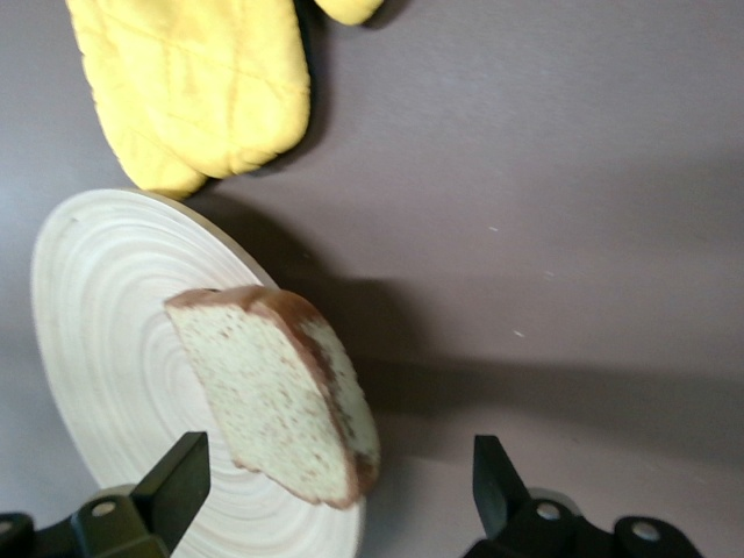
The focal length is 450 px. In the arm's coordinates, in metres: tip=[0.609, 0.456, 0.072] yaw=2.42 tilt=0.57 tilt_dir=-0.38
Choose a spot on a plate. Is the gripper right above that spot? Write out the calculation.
Plate: at (117, 250)
Going straight down, the gripper lands at: (371, 418)
Offset right in the picture: about -0.205 m
Offset up in the picture: about 0.041 m
Picture right, in the arm's axes = (cos(yaw), sin(yaw)) = (cos(2.42), sin(2.42)) = (-0.751, 0.661)
Picture up, in the arm's axes = (-sin(yaw), cos(yaw)) = (-0.661, -0.751)
Move = offset right * picture right + offset up * picture up = -0.205 * (-0.751, 0.661) + 0.041 * (-0.661, -0.751) = (0.127, -0.166) m
Goal = tip + move = (0.609, 0.456) + (0.127, -0.166) = (0.736, 0.290) m
Length of the move = sqrt(0.127^2 + (-0.166)^2) = 0.209 m
Lined up (within 0.02 m)? 0.209 >= 0.02, so no
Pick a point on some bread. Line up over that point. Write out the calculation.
Bread: at (270, 360)
Going straight down, the gripper lands at: (371, 418)
Offset right in the picture: about -0.045 m
Offset up in the picture: about 0.018 m
Picture right, in the arm's axes = (cos(yaw), sin(yaw)) = (cos(2.42), sin(2.42)) = (-0.751, 0.661)
Picture up, in the arm's axes = (-sin(yaw), cos(yaw)) = (-0.661, -0.751)
Move = offset right * picture right + offset up * picture up = -0.045 * (-0.751, 0.661) + 0.018 * (-0.661, -0.751) = (0.022, -0.043) m
Goal = tip + move = (0.609, 0.456) + (0.022, -0.043) = (0.631, 0.413) m
Length of the move = sqrt(0.022^2 + (-0.043)^2) = 0.048 m
Lined up already (within 0.02 m)? 0.048 >= 0.02, so no
